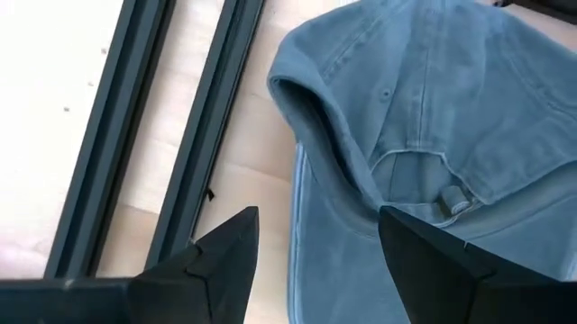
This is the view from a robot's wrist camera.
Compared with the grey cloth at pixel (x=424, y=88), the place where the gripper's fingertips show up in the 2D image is lower.
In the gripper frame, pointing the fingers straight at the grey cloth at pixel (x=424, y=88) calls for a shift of 7.1 cm right and 3.9 cm up.
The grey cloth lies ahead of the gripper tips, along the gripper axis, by 8.7 cm.
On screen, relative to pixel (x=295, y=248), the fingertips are higher.
